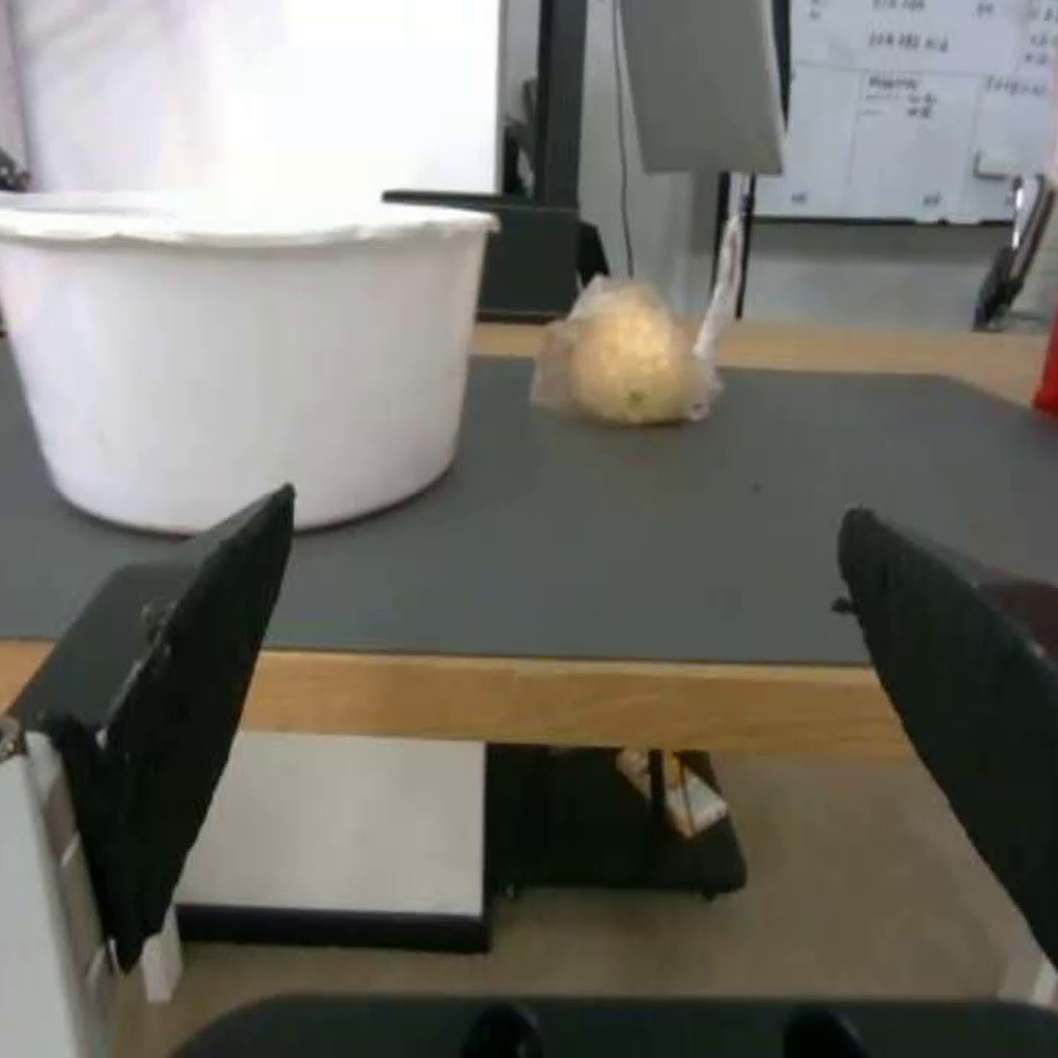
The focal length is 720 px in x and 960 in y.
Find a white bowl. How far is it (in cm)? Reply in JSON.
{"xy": [218, 354], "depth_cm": 26.2}
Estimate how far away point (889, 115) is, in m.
2.576
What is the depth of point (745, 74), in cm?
166.2
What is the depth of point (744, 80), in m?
1.672
